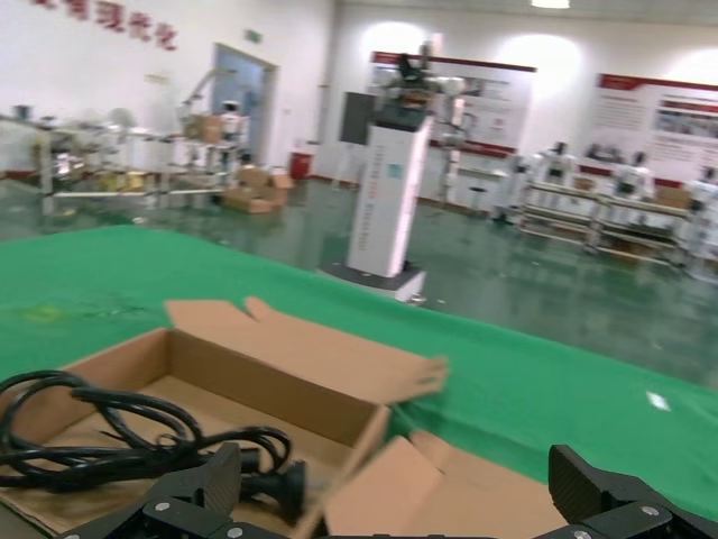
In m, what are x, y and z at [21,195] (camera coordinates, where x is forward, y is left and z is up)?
(4.115, 3.216, 0.722)

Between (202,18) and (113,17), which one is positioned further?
(202,18)

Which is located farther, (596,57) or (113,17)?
(596,57)

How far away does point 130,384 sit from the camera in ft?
1.361

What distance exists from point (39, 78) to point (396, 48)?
14.919ft

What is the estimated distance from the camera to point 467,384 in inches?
21.53

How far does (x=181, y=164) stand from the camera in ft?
17.590

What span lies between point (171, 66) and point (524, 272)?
4.639 meters

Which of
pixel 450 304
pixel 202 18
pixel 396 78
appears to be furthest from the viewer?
pixel 202 18

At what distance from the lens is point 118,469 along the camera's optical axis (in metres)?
0.300

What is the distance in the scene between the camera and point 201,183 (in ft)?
17.599

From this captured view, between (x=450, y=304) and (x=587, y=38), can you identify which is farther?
(x=587, y=38)

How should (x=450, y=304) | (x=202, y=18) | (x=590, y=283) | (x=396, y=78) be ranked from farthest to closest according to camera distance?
(x=202, y=18), (x=590, y=283), (x=450, y=304), (x=396, y=78)

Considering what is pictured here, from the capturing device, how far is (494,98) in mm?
6212

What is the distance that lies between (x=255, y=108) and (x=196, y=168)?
1518 mm

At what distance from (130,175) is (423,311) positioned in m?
4.218

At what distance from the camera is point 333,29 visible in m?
6.751

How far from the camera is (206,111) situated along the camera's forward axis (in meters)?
5.675

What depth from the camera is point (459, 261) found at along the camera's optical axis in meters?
4.287

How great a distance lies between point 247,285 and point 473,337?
0.385 metres

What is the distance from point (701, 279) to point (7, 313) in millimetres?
6548

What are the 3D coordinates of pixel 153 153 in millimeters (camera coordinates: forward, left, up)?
(4958, 2364, 1349)

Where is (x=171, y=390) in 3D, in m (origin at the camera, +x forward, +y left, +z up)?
(0.436, 0.190, -0.118)
